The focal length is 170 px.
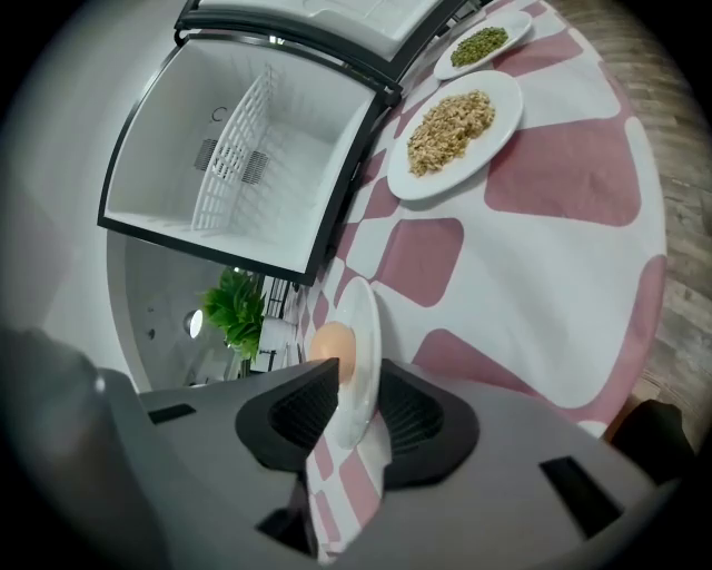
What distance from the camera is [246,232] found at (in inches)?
15.54

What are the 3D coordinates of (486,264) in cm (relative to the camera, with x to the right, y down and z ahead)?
(6.8, -0.9, 7.5)

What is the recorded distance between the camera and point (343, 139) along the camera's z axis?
0.900 ft

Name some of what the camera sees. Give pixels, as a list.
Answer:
- small white round plate (366, 328)

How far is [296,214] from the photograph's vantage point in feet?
1.407

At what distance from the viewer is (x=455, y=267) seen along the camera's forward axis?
92 mm

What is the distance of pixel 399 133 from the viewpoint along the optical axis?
199 mm

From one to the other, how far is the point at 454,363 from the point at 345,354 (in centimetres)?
8.6

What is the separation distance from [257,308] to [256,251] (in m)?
0.207

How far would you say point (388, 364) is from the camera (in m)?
0.098

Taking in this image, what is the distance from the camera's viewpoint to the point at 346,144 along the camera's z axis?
0.246 m

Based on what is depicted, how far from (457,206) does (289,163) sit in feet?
1.516

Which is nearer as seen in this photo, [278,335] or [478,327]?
[478,327]

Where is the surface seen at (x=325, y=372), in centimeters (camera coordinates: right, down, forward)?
(-1.8, 5.4, 9.3)

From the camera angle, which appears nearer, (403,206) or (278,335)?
(403,206)

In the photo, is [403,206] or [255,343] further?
[255,343]

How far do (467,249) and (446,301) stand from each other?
3.2 cm

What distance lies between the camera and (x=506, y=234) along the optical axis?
0.067 meters
